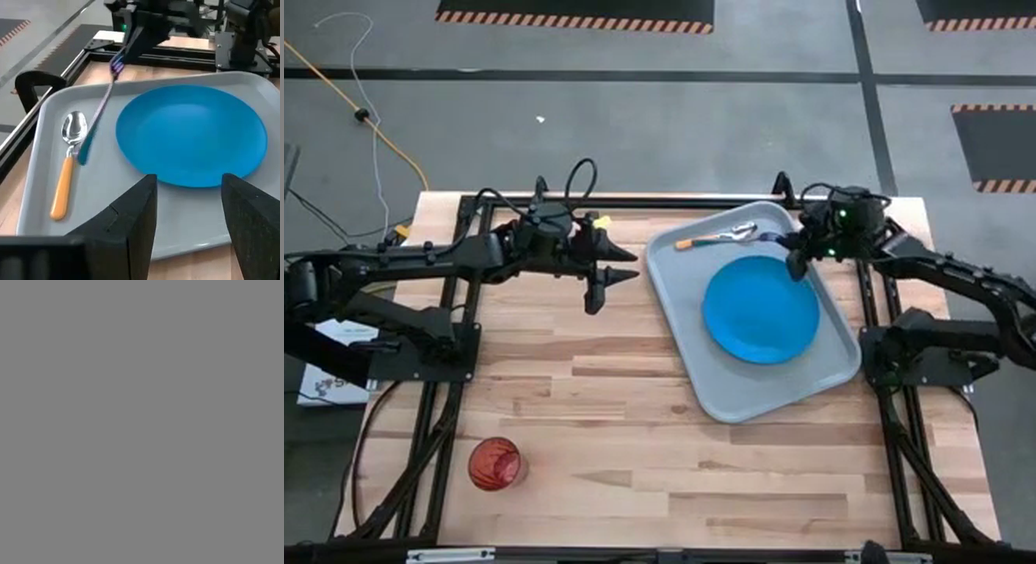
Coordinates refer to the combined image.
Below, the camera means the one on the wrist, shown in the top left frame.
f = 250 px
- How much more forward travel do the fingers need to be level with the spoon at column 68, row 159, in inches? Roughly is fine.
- 10 in
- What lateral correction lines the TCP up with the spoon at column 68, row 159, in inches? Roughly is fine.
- 6 in to the left
